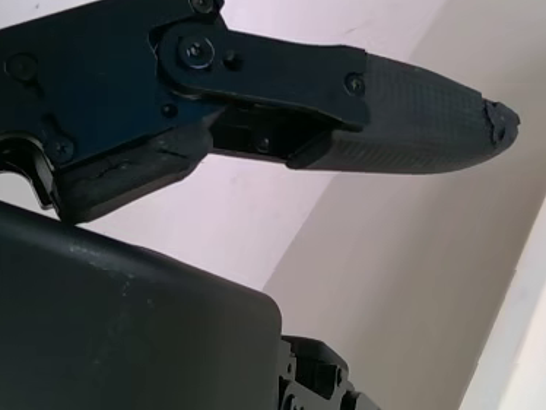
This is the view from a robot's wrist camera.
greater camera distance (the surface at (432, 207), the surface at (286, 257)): the surface at (432, 207)
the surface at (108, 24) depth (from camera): 3 in
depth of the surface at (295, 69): 4 in
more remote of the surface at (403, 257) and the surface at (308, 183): the surface at (403, 257)
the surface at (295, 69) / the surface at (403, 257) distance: 33 in
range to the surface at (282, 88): 4 in
